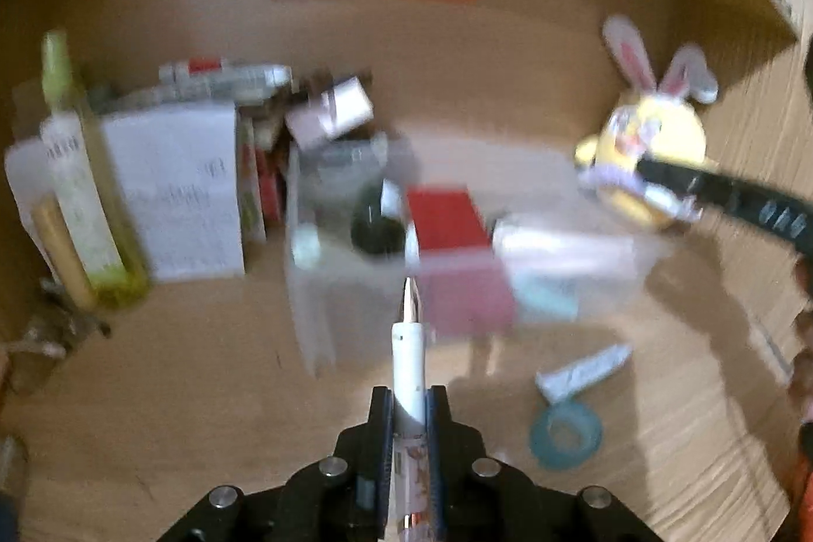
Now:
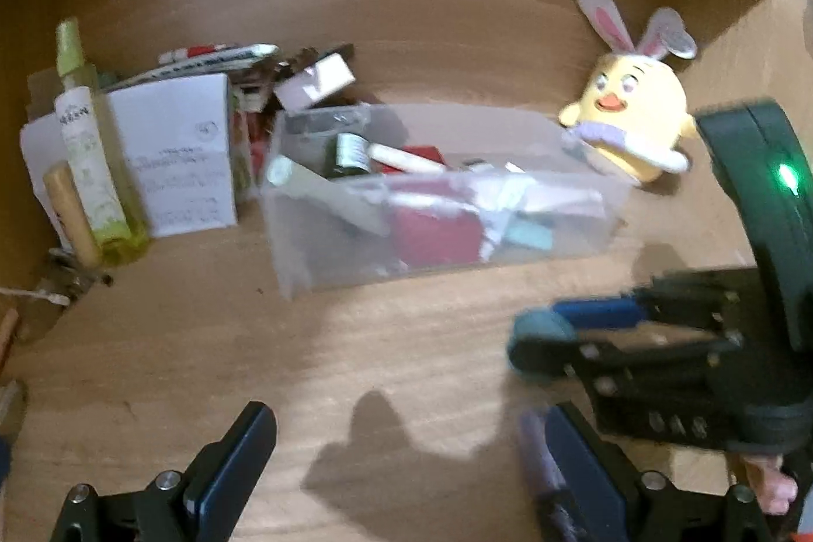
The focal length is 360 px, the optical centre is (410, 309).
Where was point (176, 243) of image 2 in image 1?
[179, 292]
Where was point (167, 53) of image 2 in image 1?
[167, 66]
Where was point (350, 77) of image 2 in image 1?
[368, 107]
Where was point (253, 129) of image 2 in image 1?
[262, 163]
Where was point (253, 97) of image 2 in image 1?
[262, 125]
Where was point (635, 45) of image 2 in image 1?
[657, 84]
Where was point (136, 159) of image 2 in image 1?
[133, 193]
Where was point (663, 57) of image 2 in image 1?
[685, 97]
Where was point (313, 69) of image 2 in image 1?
[329, 96]
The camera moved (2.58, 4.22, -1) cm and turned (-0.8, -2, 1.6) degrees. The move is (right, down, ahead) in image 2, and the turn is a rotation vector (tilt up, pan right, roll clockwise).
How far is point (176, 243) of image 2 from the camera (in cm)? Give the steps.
In image 1: (179, 292)
Lens distortion: too large to triangulate
Estimated depth ~ 25.9 cm
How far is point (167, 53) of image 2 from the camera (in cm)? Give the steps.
In image 1: (167, 66)
Lens distortion: too large to triangulate
Estimated depth ~ 24.6 cm
